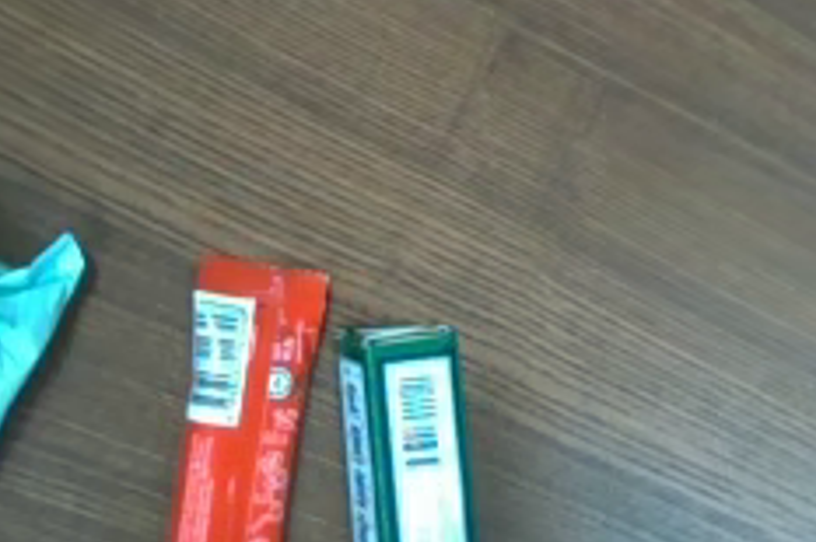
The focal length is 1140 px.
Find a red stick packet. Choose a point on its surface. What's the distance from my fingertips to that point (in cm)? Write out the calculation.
Where the fingertips would meet: at (373, 519), depth ≈ 9.5 cm
Red stick packet: at (260, 305), depth ≈ 29.6 cm
Ahead = object depth − fingertip depth = 29.6 − 9.5 = 20.1 cm
Right of the fingertips ≈ -3.1 cm
Down from the fingertips ≈ 1.5 cm
Straight-line distance = √(ahead² + right² + down²) = √(20.1² + (-3.1)² + 1.5²) = 20.4 cm
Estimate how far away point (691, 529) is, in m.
0.341
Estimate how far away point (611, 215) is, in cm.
34.3
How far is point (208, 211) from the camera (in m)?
0.303
